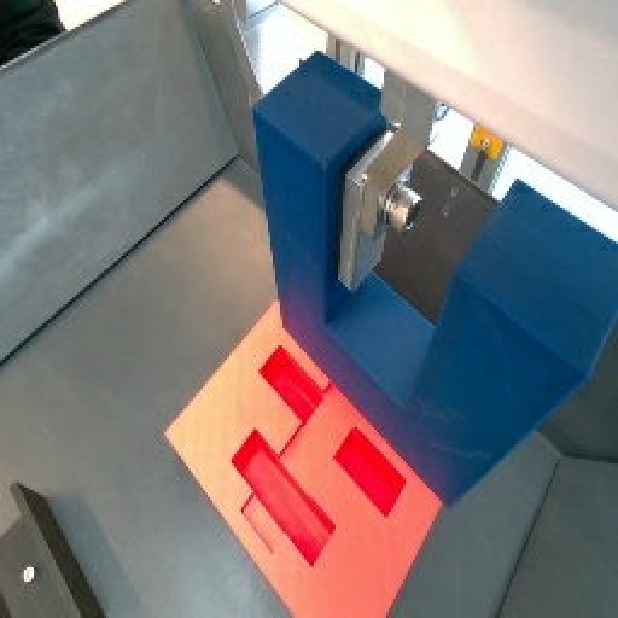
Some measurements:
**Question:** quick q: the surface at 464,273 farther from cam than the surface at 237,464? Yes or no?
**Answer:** no

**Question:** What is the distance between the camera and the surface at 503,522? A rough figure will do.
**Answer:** 39 centimeters

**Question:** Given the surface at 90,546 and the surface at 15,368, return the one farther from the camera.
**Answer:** the surface at 15,368

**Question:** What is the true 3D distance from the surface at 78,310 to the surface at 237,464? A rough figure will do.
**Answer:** 28 centimeters

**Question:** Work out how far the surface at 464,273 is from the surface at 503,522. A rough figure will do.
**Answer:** 39 centimeters

